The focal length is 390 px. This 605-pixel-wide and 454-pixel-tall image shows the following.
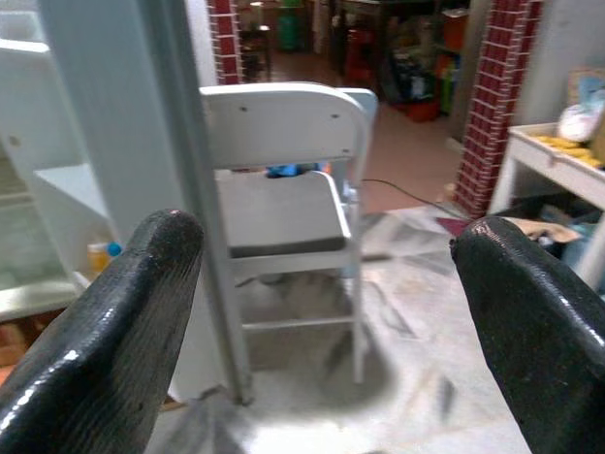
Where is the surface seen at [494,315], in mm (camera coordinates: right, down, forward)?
(41, 19, 84)

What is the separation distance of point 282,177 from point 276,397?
1.850ft

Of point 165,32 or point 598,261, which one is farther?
point 598,261

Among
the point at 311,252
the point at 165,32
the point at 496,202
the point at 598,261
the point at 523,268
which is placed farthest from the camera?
the point at 496,202

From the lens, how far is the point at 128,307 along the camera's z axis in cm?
6.4

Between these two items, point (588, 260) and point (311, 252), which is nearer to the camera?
point (311, 252)

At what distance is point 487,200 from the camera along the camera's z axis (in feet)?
4.939

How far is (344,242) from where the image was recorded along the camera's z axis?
2.791ft

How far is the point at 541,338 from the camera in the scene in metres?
0.069

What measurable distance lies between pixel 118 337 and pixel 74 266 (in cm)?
86.2

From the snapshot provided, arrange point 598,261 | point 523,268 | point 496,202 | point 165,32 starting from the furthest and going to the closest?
point 496,202 > point 598,261 > point 165,32 > point 523,268

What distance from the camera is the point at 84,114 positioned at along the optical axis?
40.6 centimetres

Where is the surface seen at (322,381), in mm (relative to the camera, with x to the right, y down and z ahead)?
(50, 392, 1004)

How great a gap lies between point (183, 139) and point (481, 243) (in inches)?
16.69

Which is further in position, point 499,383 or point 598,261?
point 598,261

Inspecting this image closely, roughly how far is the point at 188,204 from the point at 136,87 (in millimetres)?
150

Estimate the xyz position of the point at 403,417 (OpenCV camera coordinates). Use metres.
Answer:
(0.235, 0.441, 0.916)

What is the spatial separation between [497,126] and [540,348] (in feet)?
4.880

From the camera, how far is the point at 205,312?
64.6cm

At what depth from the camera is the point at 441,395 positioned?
37.68 inches

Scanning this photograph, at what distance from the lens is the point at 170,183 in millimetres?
490

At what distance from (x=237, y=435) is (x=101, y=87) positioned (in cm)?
79.7

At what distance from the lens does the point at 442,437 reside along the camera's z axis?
0.876 metres
